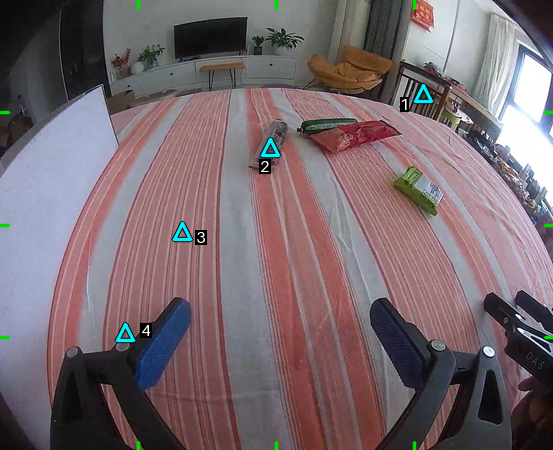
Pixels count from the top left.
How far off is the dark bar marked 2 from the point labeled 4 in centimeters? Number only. 18.7
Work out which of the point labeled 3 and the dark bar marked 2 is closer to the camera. point labeled 3
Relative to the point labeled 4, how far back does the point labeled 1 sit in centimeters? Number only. 118.2
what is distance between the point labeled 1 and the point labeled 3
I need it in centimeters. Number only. 223.3
